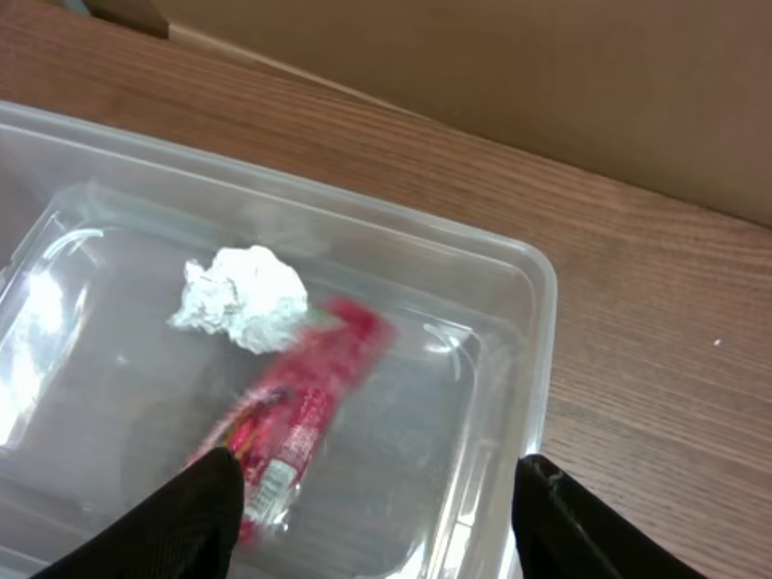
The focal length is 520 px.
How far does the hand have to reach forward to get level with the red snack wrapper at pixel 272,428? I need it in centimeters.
15.2 centimeters
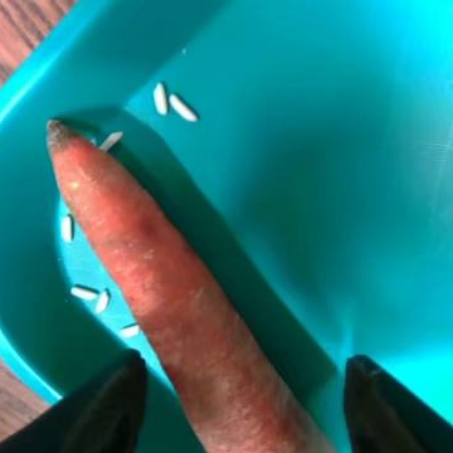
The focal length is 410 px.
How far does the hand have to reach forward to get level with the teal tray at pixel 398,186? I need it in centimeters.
1.3 centimeters
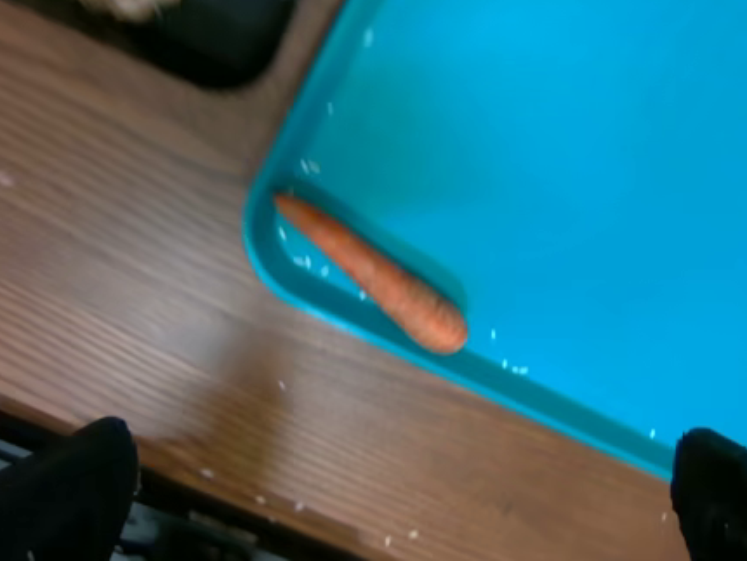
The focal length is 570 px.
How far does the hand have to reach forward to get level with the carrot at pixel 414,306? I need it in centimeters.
18.0 centimeters
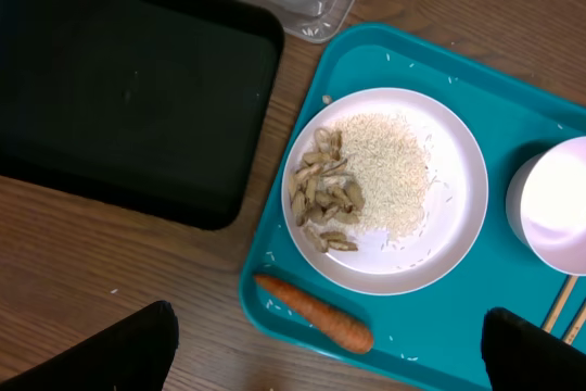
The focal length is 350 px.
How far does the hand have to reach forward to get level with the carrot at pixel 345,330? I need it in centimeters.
16.3 centimeters
